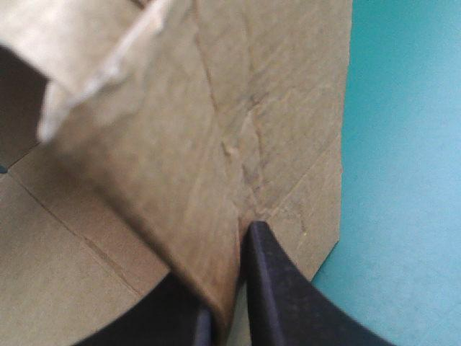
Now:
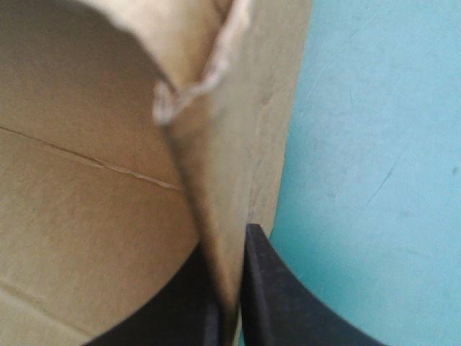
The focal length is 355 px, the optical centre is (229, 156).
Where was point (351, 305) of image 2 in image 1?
out of view
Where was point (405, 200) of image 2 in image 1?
out of view
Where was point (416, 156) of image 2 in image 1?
out of view
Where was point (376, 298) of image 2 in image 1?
out of view
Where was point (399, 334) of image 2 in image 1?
out of view
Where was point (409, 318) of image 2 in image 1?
out of view
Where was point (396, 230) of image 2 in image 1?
out of view
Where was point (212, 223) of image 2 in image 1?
moved
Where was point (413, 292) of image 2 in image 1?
out of view
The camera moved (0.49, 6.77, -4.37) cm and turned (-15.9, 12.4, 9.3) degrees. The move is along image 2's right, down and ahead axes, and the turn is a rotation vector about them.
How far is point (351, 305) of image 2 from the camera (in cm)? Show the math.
Match in image 1: out of view, so can't triangulate
Depth by eye ≈ 21.6 cm
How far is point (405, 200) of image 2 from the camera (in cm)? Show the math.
Match in image 1: out of view, so can't triangulate
Depth by eye ≈ 22.1 cm
